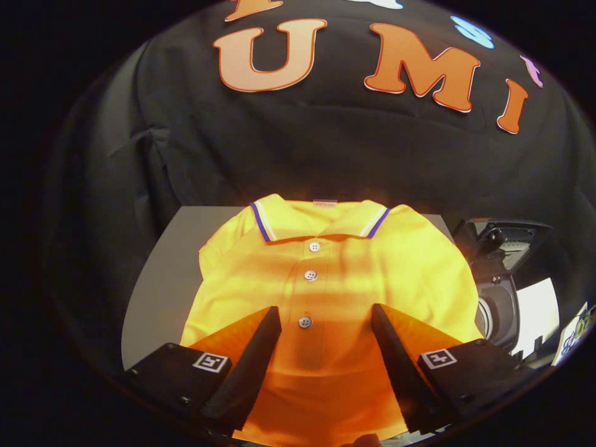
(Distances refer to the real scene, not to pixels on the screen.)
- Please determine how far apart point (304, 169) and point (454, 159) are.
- ~0.541 m
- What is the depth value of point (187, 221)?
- ~0.367 m
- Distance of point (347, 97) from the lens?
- ~0.433 m
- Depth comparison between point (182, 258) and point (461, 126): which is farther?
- point (461, 126)
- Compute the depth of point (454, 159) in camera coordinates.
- ~0.509 m
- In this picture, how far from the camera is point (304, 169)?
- ~0.643 m
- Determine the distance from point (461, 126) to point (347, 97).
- ~0.398 m
